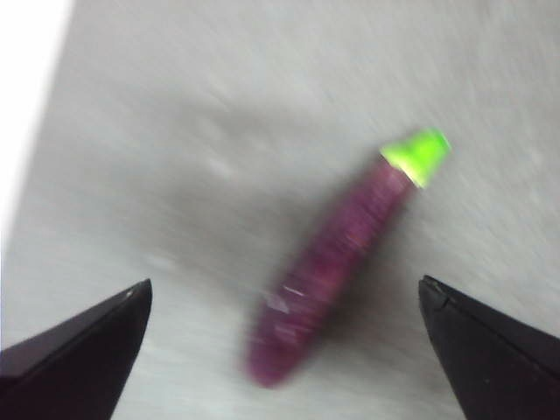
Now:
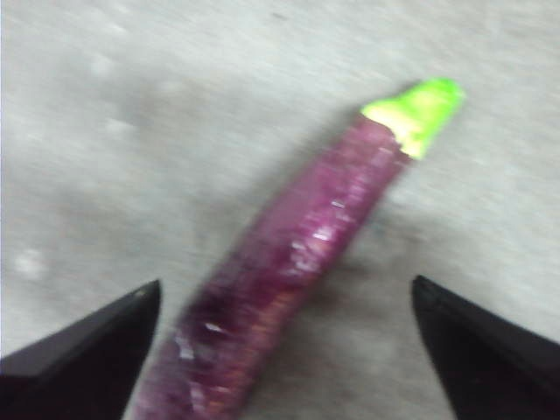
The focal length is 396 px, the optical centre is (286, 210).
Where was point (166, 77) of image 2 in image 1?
[255, 132]
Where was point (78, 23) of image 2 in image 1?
[195, 96]
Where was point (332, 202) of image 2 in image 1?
[364, 213]
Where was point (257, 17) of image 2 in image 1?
[315, 91]
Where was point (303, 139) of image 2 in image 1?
[347, 172]
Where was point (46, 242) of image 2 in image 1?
[175, 243]
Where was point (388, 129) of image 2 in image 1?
[400, 167]
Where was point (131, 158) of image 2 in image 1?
[232, 186]
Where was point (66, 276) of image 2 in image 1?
[189, 265]
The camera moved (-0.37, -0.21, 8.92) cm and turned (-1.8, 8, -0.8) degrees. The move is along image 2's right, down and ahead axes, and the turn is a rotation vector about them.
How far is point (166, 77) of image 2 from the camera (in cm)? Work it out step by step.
Match in image 1: (255, 132)
Lens distortion: small
Corrected for the turn = (255, 132) rotated by (1.8, -8, 0.8) degrees = (199, 116)
Shift in y = 116 - 77 = 39 px
Pixels from centre = 116 - 210 = -94 px
Depth = (focal length · move down - pixels from centre · move ahead) / shift = (396 · (-0.21) - (-94) · 8.92) / 39 = (-83.16 - (-838.48)) / 39 = 755.32 / 39 = 19.4 cm
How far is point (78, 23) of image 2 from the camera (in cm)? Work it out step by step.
Match in image 1: (195, 96)
Lens distortion: small
Corrected for the turn = (195, 96) rotated by (1.8, -8, 0.8) degrees = (135, 75)
Shift in x = 135 - 78 = 57 px
Pixels from centre = 135 - 286 = -151 px
Depth = (focal length · move right - pixels from centre · move ahead) / shift = (396 · (-0.37) - (-151) · 8.92) / 57 = (-146.52 - (-1346.92)) / 57 = 1200.4 / 57 = 21.1 cm
